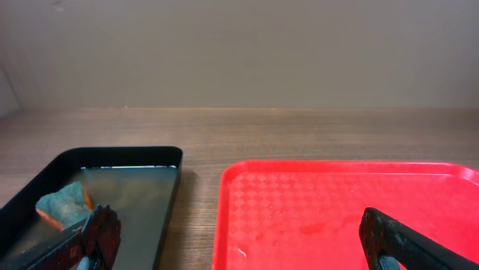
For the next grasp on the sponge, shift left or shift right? left
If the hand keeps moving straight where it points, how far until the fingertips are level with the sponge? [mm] 142mm
